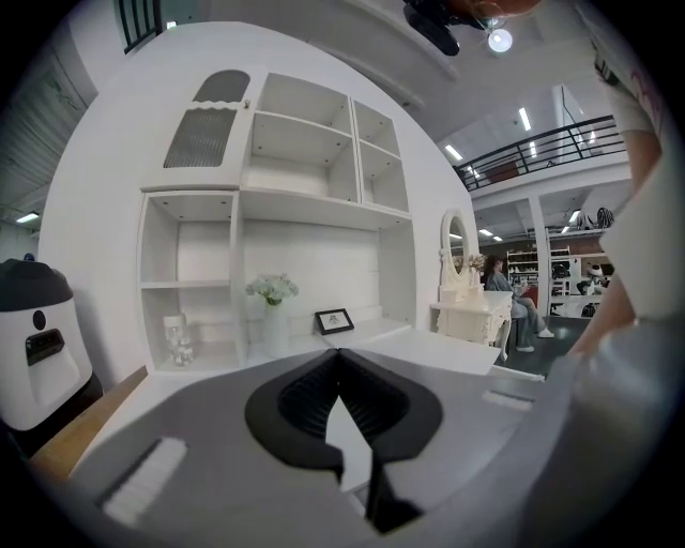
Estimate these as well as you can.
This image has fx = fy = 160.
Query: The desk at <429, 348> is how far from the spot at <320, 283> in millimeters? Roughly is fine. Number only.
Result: 513
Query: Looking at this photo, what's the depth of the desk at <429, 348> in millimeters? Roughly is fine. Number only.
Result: 480
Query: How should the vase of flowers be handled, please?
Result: Grip the vase gently around its body and keep it upright, taking care not to crush the flowers.
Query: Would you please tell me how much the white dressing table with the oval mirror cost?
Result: I'm afraid the photo can't tell me what the dressing table cost.
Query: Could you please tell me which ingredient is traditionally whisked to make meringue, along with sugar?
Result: Egg whites
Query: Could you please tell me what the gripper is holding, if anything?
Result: The gripper doesn't appear to be holding anything.
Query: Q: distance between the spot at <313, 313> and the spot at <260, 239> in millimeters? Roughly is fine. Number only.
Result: 391
